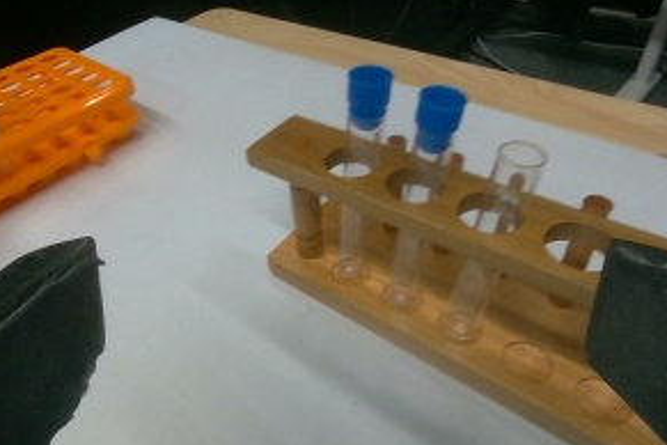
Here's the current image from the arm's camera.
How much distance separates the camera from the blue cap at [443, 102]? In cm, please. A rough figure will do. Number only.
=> 17
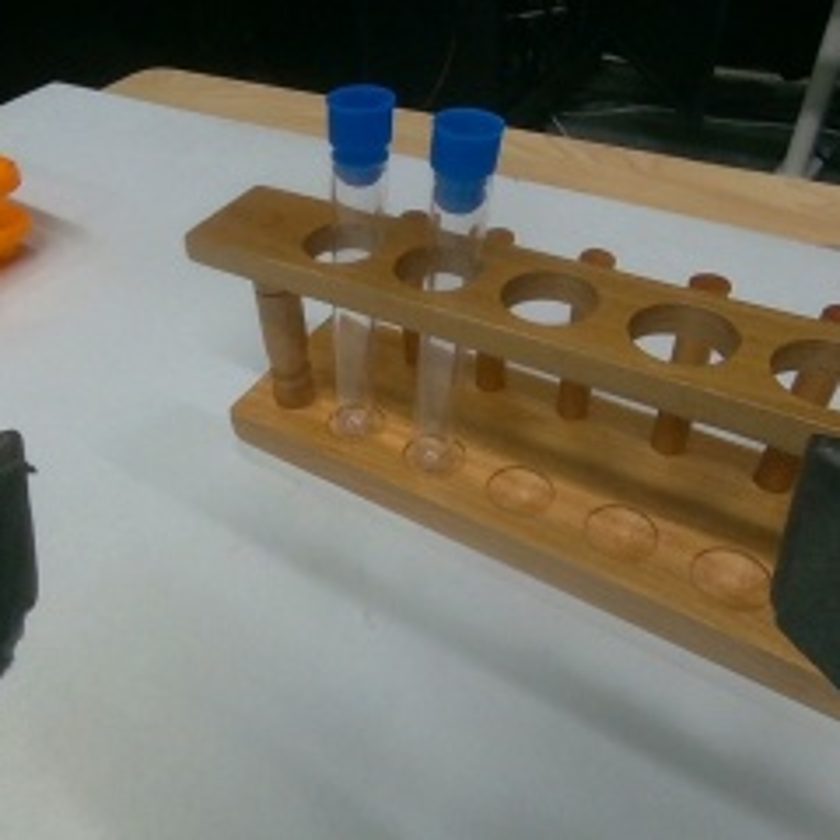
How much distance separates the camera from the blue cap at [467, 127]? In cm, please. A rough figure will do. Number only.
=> 17
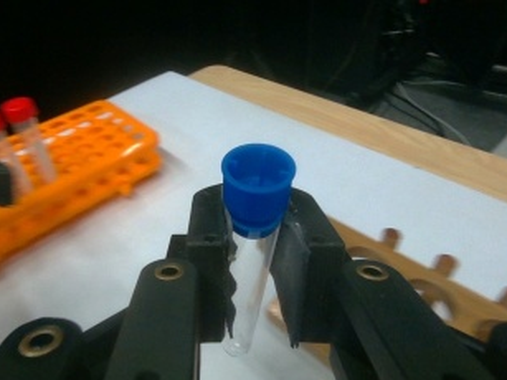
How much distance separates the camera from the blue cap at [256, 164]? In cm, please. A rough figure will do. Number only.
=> 7
